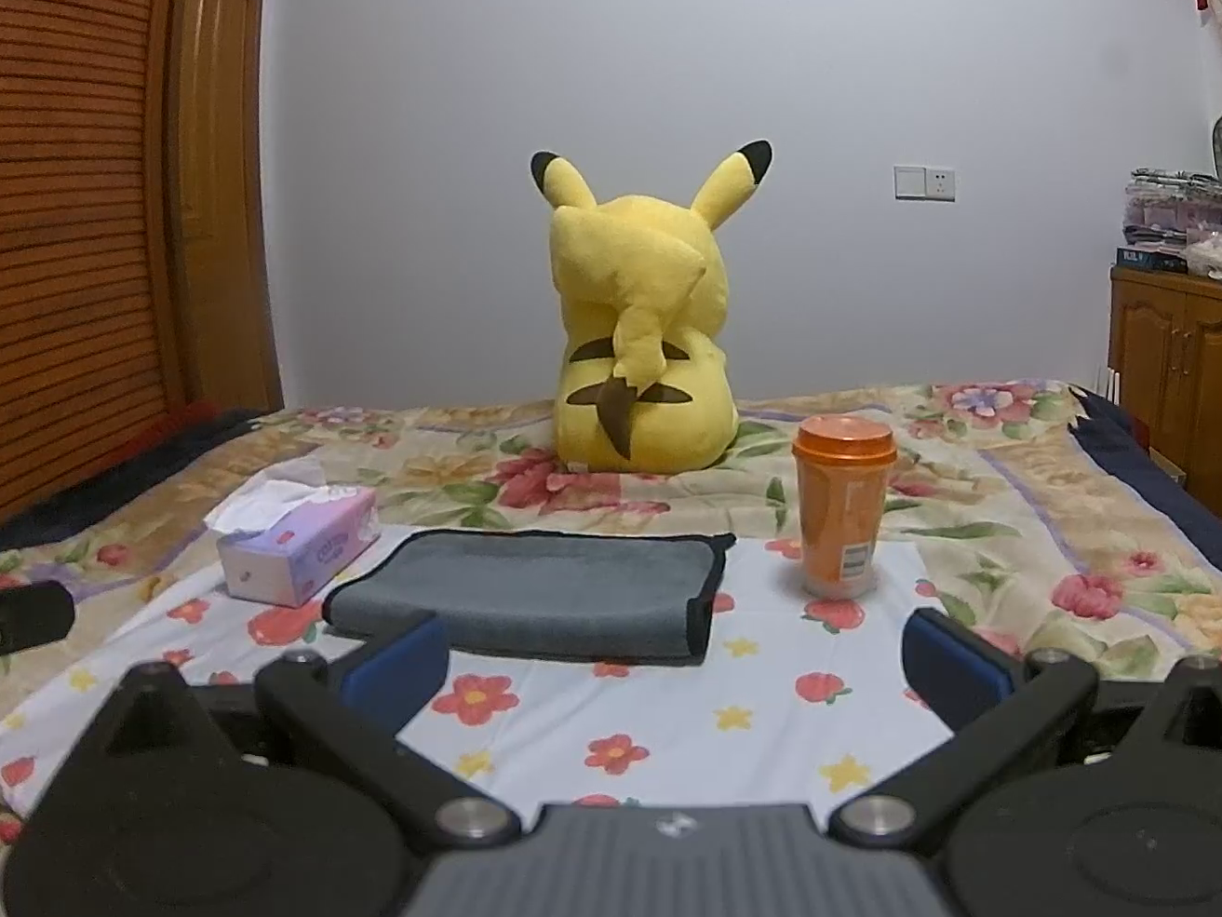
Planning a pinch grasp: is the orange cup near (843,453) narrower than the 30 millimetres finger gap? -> nope
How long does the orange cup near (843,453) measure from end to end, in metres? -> 0.141 metres
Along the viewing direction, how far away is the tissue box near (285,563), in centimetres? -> 49.6 centimetres
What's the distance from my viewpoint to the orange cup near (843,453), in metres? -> 0.488 metres
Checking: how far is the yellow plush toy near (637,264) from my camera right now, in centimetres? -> 77.5 centimetres
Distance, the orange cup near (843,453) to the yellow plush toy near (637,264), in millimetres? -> 398 millimetres
